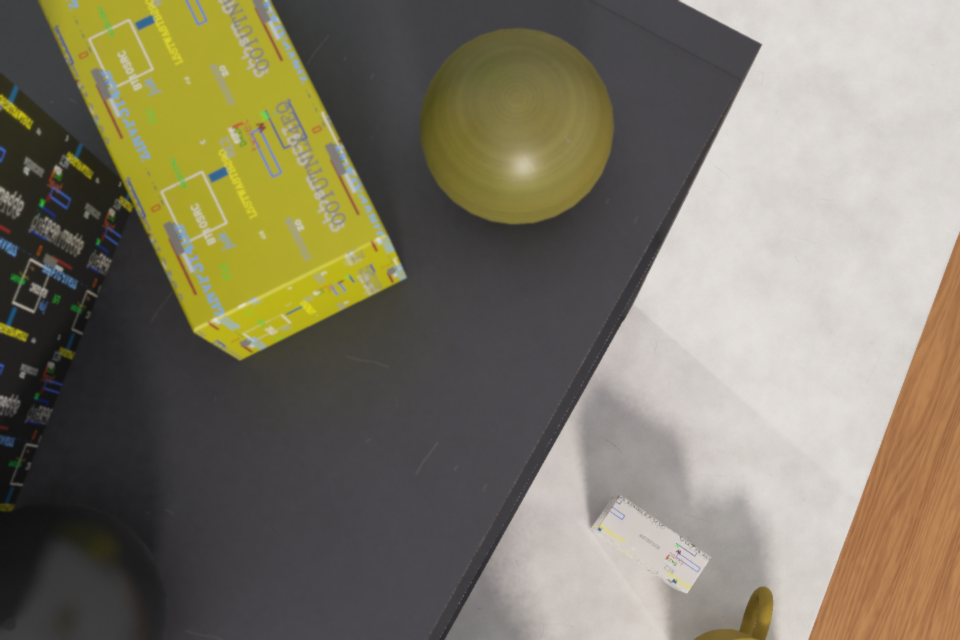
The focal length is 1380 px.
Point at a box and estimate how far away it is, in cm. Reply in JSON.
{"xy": [650, 543], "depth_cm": 97.7}
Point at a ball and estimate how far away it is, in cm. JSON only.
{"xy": [516, 126], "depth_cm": 44.0}
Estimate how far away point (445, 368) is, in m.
0.49
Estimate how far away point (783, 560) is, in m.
1.06
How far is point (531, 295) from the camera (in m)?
0.50
